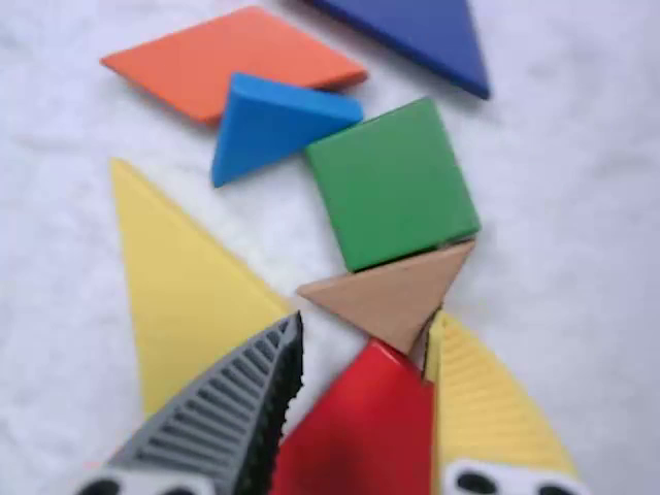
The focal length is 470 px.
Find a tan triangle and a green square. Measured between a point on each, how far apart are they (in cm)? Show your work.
Tan triangle: pixel (386, 298), depth ≈ 12.3 cm
Green square: pixel (392, 180), depth ≈ 12.2 cm
Gap in the image plane ≈ 3.1 cm
Depth gap = 12.3 - 12.2 = 0.1 cm
Straight-line distance = √(gap in the image plane² + depth gap²) = √(3.1² + 0.1²) = 3.1 cm
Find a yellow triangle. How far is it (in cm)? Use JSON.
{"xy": [180, 288], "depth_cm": 13.8}
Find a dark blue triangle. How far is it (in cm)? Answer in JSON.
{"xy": [414, 26], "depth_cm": 11.7}
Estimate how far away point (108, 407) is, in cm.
15.2
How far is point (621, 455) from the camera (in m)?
0.13
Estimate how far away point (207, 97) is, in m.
0.13
